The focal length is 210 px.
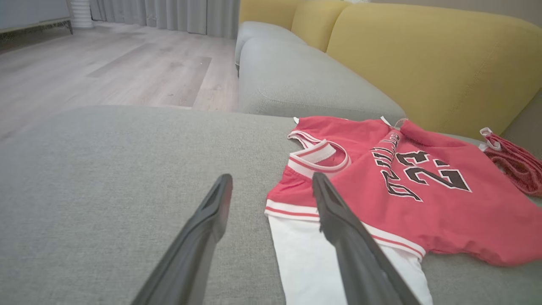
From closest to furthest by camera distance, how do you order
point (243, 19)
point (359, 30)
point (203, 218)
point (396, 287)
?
point (396, 287), point (203, 218), point (359, 30), point (243, 19)

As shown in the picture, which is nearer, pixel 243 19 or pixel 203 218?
pixel 203 218

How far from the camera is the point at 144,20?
9.867 feet

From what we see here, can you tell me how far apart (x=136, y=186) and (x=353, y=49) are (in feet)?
4.310

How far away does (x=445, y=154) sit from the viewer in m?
0.326

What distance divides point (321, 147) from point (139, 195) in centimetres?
21.2

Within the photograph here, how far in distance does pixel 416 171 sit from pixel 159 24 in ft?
13.006

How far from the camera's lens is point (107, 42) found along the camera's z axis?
6.624 feet

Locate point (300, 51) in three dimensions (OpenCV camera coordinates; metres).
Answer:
(0.168, -0.619, 1.151)

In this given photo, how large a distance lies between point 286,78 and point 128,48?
2064 millimetres

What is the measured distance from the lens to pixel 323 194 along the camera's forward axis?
89 millimetres

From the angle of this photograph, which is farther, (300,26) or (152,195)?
(300,26)

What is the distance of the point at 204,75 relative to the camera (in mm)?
1680

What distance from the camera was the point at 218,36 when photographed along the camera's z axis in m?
3.263

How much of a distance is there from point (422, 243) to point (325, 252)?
0.331 feet

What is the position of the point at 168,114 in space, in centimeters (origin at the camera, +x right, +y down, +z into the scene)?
(-18.3, -8.4, 36.8)

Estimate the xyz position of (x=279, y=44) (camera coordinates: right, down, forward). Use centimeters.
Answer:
(5.3, -70.2, 122.5)

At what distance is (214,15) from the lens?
3085 millimetres

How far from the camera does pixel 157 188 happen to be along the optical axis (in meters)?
0.219

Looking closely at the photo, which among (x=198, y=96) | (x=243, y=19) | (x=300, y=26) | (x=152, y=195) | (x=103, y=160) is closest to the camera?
(x=152, y=195)

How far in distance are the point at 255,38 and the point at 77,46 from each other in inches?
67.28

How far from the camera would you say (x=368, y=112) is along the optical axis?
0.665m

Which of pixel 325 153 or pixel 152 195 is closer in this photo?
pixel 152 195
